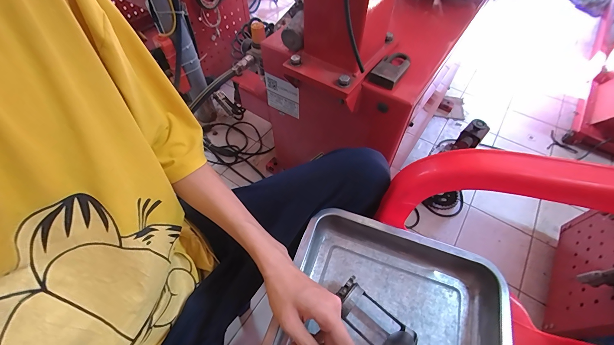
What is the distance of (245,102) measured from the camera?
822mm

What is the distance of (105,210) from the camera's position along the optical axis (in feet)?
0.870

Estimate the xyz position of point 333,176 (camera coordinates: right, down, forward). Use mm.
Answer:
(43, 6, 456)

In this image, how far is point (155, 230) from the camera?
0.332 m

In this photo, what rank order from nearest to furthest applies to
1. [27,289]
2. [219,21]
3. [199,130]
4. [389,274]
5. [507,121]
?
[27,289] → [199,130] → [389,274] → [219,21] → [507,121]

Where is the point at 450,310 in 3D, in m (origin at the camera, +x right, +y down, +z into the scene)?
(0.210, 0.202, 0.403)

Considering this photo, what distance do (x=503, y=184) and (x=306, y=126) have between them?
0.461 meters

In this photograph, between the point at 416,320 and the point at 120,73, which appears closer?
the point at 120,73

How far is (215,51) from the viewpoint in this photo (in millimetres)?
1207

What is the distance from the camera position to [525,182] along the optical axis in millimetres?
335

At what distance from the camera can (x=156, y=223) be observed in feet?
1.091

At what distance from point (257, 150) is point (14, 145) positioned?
36.58 inches

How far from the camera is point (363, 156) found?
440 millimetres

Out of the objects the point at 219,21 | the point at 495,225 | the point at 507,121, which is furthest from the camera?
the point at 507,121

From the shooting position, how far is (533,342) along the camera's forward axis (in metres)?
0.408

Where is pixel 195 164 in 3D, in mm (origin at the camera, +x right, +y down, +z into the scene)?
(-151, -11, 373)

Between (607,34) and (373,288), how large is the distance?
2253 mm

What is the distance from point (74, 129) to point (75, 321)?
19.7cm

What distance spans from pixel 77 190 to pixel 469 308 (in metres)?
0.506

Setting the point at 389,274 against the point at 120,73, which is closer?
the point at 120,73

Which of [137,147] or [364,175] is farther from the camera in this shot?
[364,175]

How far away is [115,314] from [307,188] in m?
0.300

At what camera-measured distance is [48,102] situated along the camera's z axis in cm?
20.5
